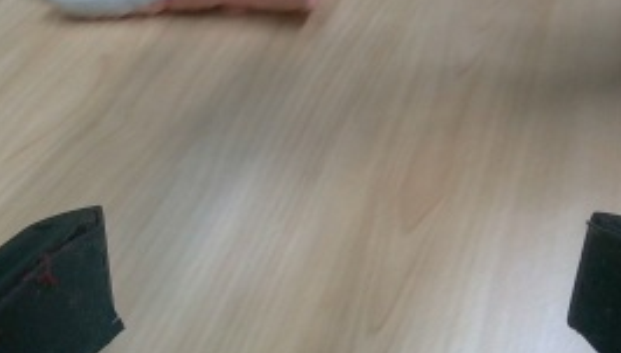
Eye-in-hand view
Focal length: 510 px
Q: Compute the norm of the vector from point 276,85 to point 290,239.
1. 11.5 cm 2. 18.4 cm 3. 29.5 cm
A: 1
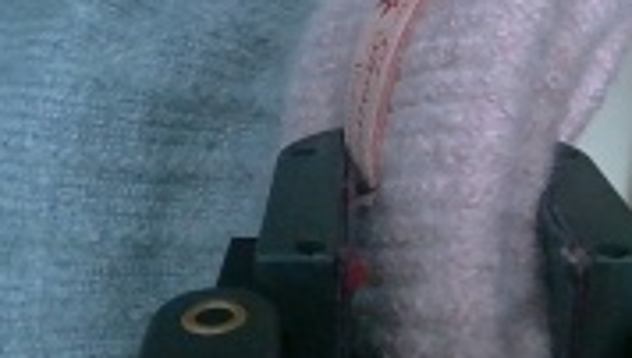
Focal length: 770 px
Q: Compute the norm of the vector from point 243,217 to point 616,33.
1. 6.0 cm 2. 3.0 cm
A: 1
